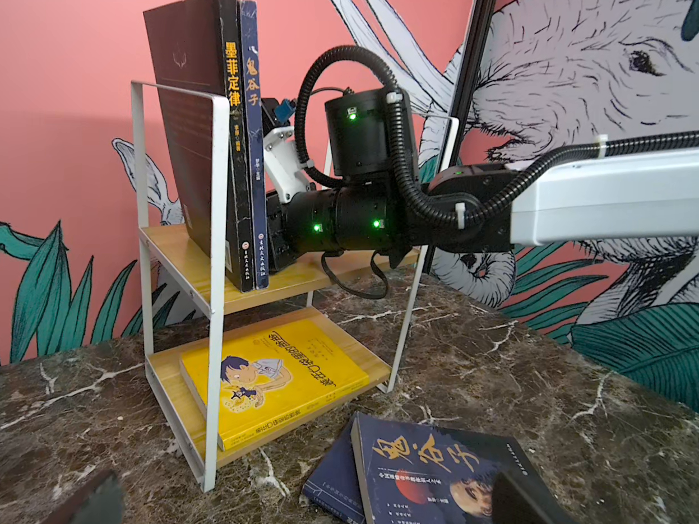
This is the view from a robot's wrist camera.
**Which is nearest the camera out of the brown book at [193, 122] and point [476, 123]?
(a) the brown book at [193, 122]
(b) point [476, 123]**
(a) the brown book at [193, 122]

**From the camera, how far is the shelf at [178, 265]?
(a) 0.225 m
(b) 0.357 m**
(b) 0.357 m

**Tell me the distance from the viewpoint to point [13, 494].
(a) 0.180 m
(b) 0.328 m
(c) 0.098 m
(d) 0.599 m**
(b) 0.328 m

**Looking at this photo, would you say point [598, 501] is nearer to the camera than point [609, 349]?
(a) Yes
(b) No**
(a) Yes

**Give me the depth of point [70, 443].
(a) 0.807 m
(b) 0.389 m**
(b) 0.389 m

